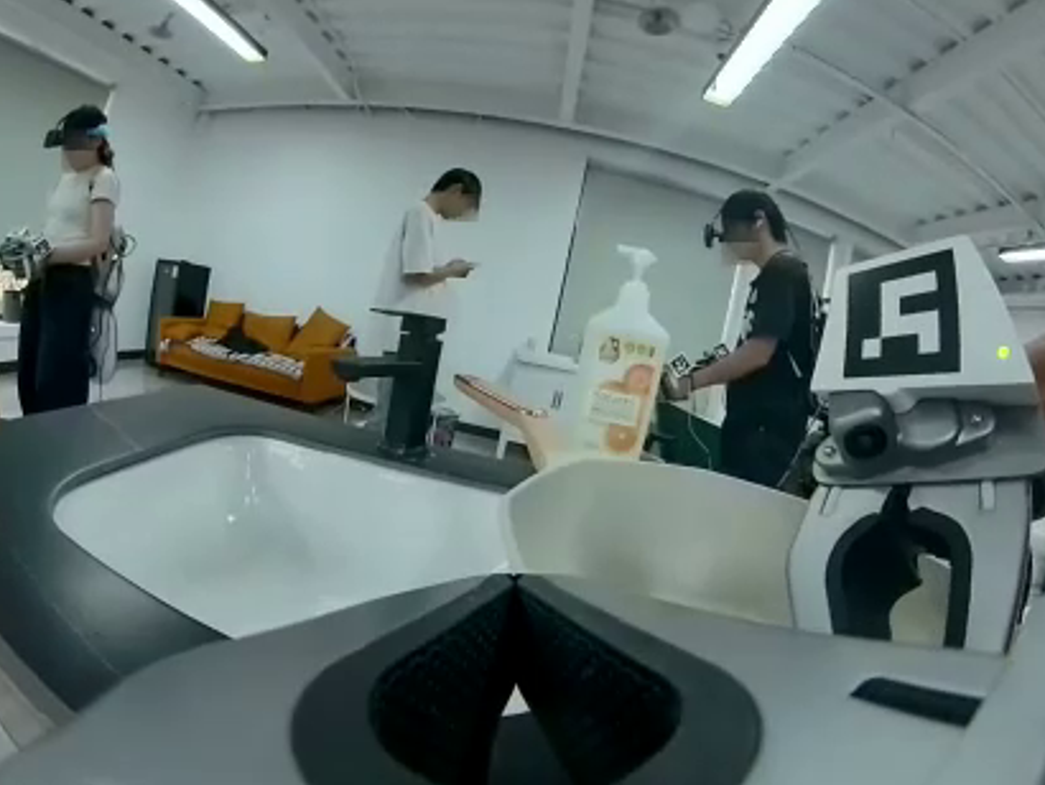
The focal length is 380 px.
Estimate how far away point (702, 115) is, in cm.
241.9
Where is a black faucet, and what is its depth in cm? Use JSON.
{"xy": [411, 368], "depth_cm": 44.4}
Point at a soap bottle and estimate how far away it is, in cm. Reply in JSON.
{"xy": [625, 345], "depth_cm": 42.2}
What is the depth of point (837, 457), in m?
0.143
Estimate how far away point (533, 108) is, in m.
2.729
